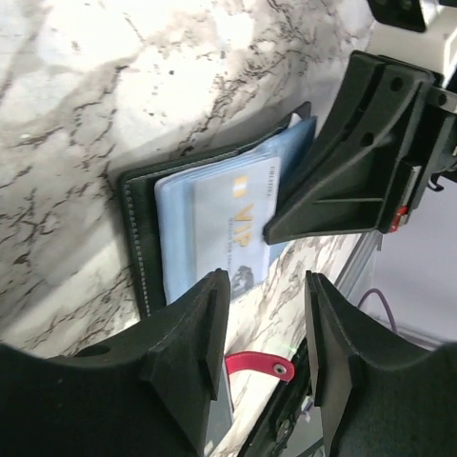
Does the black card holder at (x=134, y=183) appear on the left or right relative to the tool tip?
Answer:
left
Find the distance between the black card holder at (x=134, y=183) and the camera.
Answer:
6 in
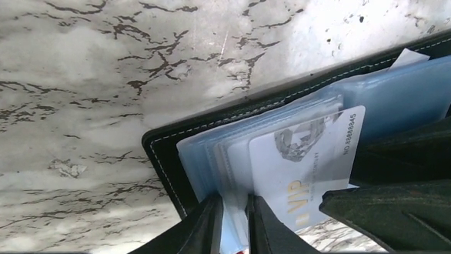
Does the white credit card at (x=302, y=162) appear on the left or right relative to the tool tip?
Answer:
right
Find the distance between the white credit card at (x=302, y=162) and the camera.
Answer:
6 in
